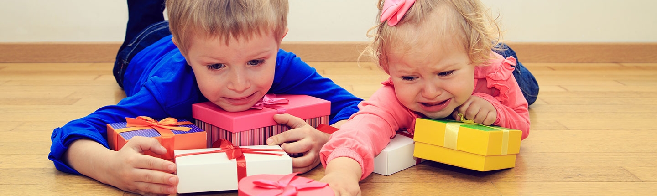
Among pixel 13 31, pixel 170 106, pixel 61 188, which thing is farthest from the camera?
pixel 13 31

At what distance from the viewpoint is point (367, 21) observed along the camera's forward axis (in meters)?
2.22

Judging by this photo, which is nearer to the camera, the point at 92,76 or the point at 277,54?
the point at 277,54

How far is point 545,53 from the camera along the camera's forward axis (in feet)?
7.47

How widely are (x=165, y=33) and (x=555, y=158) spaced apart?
1.09m

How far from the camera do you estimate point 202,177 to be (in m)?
0.79

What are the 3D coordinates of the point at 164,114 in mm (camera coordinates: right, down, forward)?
(-306, 31, 1028)

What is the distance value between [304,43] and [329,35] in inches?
4.4

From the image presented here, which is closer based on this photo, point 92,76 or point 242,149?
point 242,149

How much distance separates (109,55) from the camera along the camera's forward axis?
2184 mm

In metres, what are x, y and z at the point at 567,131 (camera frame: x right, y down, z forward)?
(0.51, 0.07, 1.19)

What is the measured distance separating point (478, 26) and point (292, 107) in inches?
13.8

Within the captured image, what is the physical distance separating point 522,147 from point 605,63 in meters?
1.44

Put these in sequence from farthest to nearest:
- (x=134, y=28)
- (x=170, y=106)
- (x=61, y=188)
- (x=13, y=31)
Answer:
(x=13, y=31) > (x=134, y=28) > (x=170, y=106) > (x=61, y=188)

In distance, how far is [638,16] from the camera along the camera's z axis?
2236mm

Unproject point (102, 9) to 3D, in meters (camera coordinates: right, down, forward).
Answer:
(-0.87, -0.34, 2.12)

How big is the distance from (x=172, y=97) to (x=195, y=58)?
128 millimetres

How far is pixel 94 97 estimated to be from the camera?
5.04 feet

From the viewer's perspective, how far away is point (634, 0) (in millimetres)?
2207

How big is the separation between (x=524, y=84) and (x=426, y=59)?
2.07 ft

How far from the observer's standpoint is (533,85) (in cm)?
142

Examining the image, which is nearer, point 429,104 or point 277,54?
point 429,104

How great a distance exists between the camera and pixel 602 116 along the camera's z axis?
133cm
